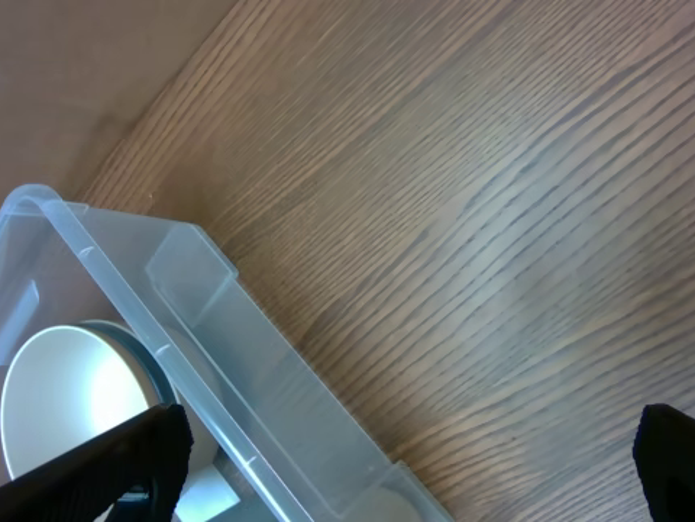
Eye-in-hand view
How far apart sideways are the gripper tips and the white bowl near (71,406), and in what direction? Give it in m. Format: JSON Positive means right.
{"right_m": -0.285}

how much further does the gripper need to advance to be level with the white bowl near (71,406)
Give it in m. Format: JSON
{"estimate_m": 0.234}

